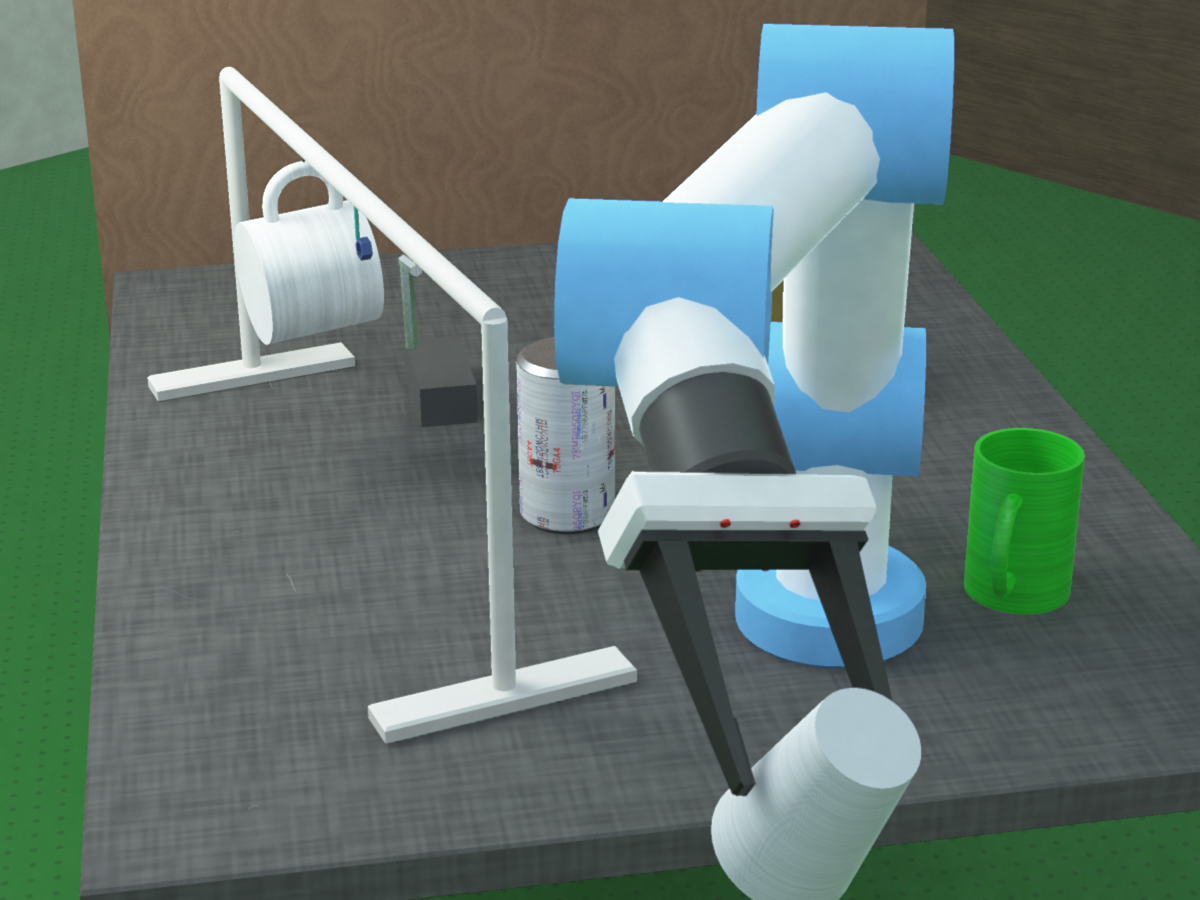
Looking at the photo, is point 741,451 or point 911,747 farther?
point 741,451

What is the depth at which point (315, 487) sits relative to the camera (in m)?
1.55

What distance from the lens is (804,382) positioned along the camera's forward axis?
1258mm

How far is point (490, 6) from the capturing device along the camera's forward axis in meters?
1.89

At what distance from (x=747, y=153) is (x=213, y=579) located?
541mm

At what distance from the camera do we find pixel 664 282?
1000mm

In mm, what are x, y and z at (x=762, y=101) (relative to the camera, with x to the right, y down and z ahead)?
(82, -176, 1096)

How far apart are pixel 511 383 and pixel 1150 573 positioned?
0.53 metres

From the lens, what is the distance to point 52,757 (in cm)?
238.0

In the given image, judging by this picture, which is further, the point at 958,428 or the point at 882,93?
the point at 958,428

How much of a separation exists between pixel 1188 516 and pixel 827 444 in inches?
68.35

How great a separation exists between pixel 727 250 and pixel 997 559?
0.41m

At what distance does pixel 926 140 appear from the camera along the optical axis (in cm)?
109.1

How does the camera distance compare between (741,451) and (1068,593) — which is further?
(1068,593)

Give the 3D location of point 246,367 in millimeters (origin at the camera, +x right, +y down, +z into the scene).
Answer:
(-278, -65, 1711)

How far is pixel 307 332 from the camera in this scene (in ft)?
4.90

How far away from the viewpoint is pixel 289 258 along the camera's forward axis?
1.46 meters

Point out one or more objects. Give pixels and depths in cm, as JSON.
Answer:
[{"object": "hex key", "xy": [409, 300], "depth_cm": 131.6}, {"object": "mug", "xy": [1023, 520], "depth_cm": 135.5}]
